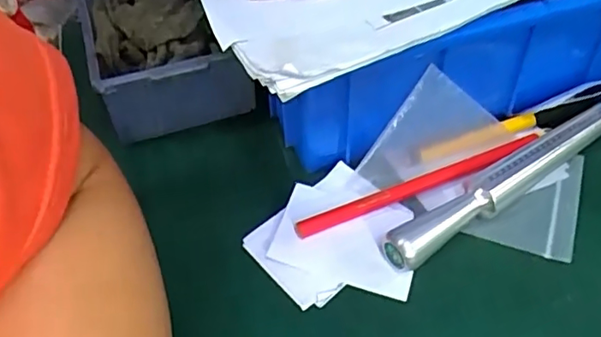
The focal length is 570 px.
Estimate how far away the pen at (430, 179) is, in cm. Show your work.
Opposite edges: (295, 231), (538, 137)
Real span parallel to the image plane ≈ 14.4 cm
Apparent span = √((538 - 295)² + (231 - 137)²) = 261 px
Distance = focal length × real span / apparent span = 570 × 14.4 / 261 = 31.4 cm
